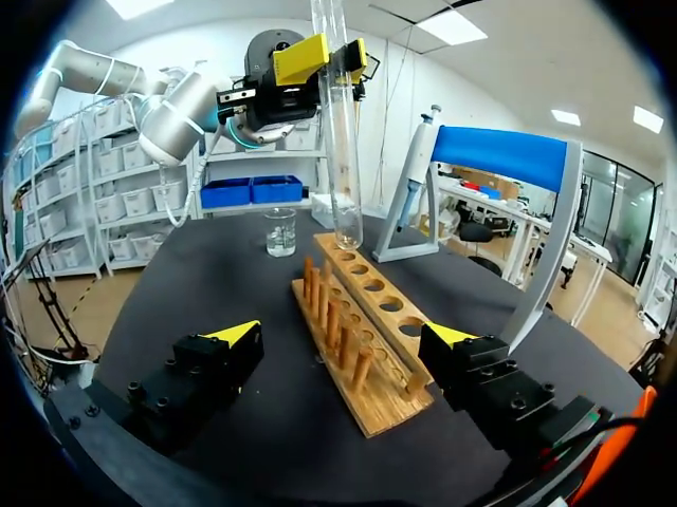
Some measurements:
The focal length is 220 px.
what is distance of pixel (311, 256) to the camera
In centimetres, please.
About 43.7 cm.
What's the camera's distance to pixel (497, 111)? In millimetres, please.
About 3030 mm.
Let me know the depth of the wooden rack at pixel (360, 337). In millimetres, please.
229 mm.
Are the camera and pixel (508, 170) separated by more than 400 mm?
No
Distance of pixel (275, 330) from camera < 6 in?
No
